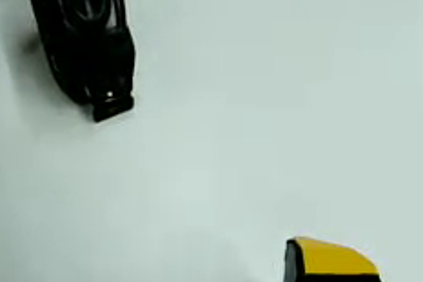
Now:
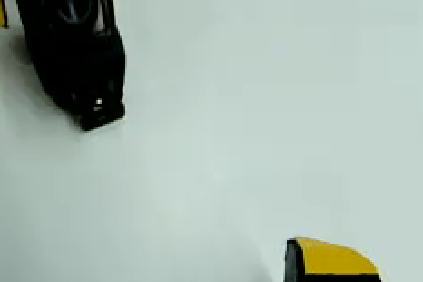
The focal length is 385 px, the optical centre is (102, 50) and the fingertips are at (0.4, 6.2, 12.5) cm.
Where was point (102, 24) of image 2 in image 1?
[114, 21]
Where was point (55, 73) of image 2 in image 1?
[70, 69]
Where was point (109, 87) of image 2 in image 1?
[119, 82]
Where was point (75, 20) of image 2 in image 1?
[90, 18]
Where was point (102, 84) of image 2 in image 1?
[113, 79]
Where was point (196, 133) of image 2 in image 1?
[199, 128]
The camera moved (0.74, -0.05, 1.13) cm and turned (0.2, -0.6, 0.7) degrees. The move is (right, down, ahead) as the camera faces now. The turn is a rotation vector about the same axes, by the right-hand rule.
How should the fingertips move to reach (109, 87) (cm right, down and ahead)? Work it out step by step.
Match in image 1: (119, 82)
Lens distortion: small
Without the rotation = (119, 82) rotated by (-0.2, 0.6, -0.7) degrees = (123, 83)
Disparity in x = 123 - 109 = 14 px
Pixels from centre = 123 - 102 = 21 px
Depth = (focal length * move right - pixels from centre * move ahead) / disparity = (385 * 0.74 - 21 * 1.13) / 14 = (284.9 - 23.73) / 14 = 261.17 / 14 = 18.7 cm
Right of the camera = (x - centre x) * depth / focal length = (109 - 102) * 18.7 / 385 = 0.3 cm
Down from the camera = (y - centre y) * depth / focal length = (87 - 50) * 18.7 / 385 = 1.8 cm
Offset = (right, down, depth) - fingertips = (0.3, 1.8, 18.7) - (0.4, 6.2, 12.5) = (-0.1, -4.4, 6.2) cm
Would the fingertips close on that exact spot? no
